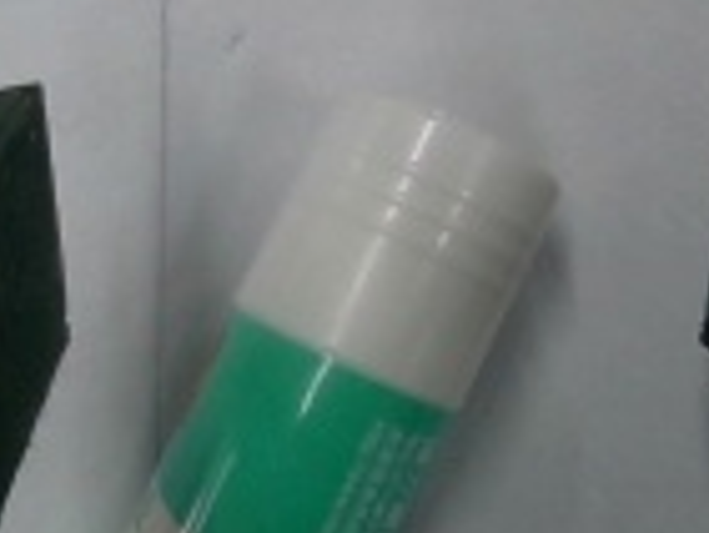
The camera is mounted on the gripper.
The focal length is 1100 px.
The distance from the camera to the glue stick located at 284,520 is 10.3 centimetres.
Looking at the point at 324,465 and the point at 490,359, the camera sits closer to the point at 324,465.
The distance of the glue stick located at 284,520 from the point at 369,500 is about 0.9 centimetres.
The estimated depth of the point at 414,429 from the camera is 10.6 centimetres.
The nearer to the camera, of the point at 369,500 and the point at 57,439, is the point at 369,500.
From the lens, the point at 414,72 is about 12.9 centimetres away.
